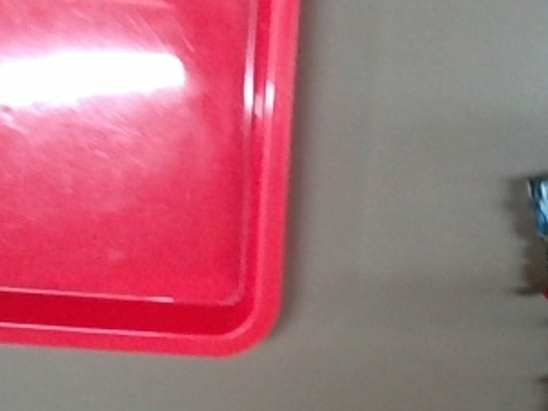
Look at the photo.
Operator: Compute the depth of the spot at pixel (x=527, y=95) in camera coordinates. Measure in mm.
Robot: About 416 mm.
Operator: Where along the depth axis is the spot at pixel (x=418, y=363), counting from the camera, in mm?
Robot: That's 441 mm.
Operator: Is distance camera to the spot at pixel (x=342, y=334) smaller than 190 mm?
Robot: No
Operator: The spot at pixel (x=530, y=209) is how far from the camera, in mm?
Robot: 423 mm from the camera.
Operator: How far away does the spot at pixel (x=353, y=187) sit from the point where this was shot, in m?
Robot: I'd say 0.428 m.
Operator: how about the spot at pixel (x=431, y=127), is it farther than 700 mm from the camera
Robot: No
